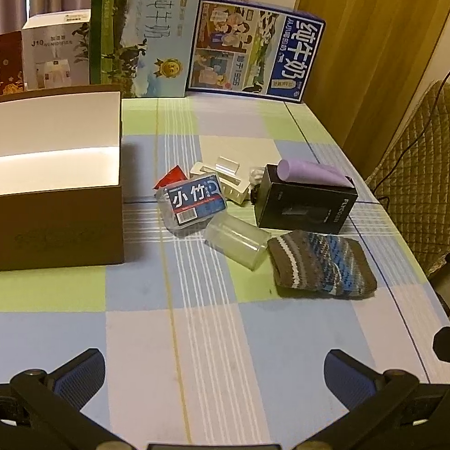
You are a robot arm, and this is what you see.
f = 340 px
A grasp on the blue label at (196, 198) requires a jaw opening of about 52 millimetres.
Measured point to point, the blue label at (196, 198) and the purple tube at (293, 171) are 127 millimetres apart.
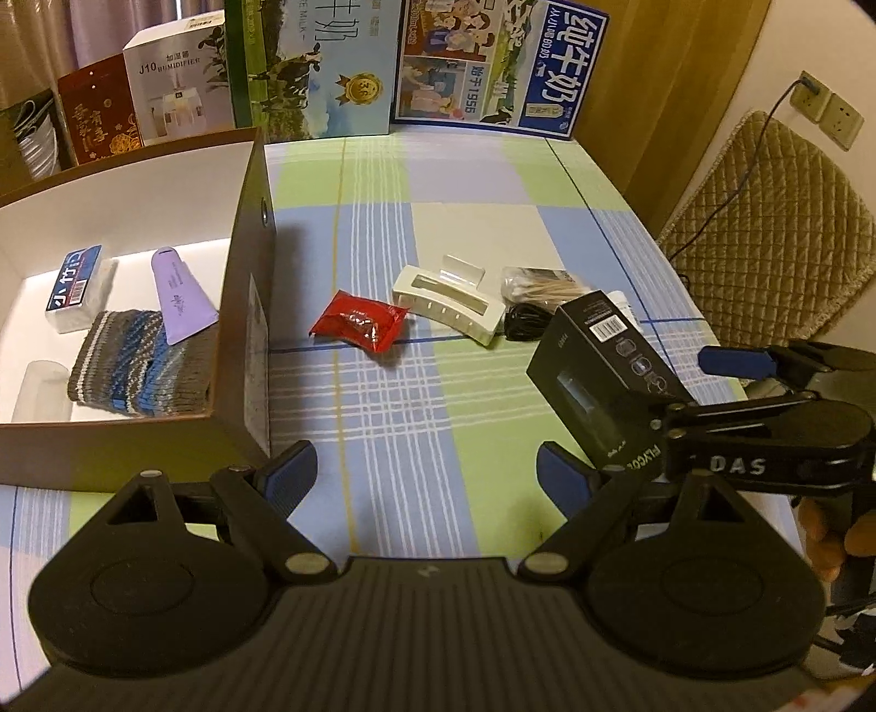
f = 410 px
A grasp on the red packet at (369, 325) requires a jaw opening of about 35 millimetres.
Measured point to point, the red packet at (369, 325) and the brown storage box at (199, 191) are 202 millimetres apart.
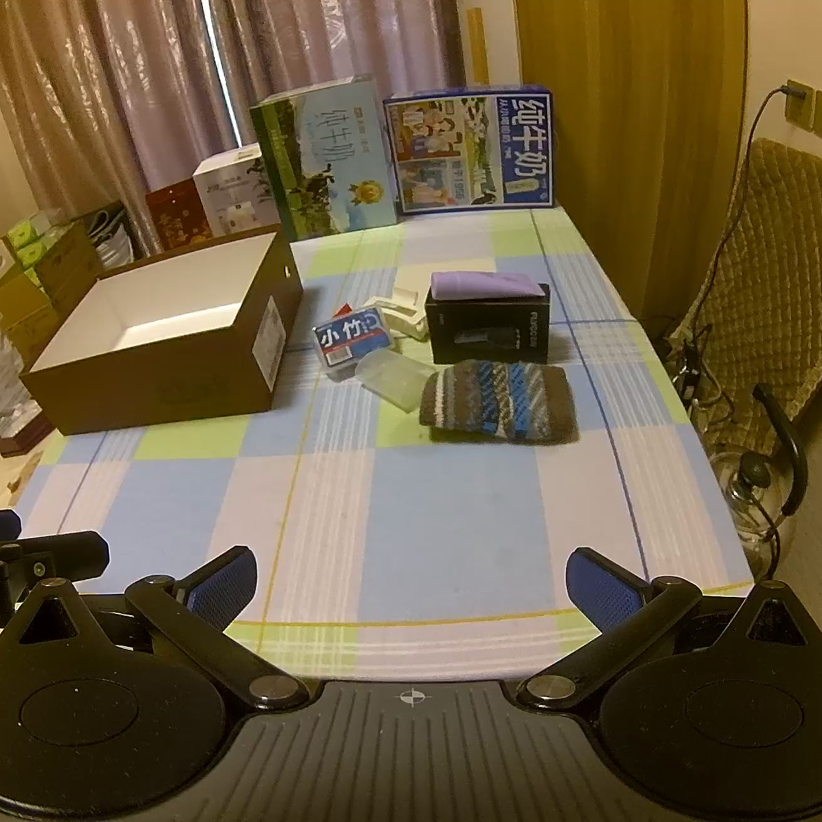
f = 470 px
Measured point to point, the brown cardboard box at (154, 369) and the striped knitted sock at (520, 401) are 384 millimetres apart.
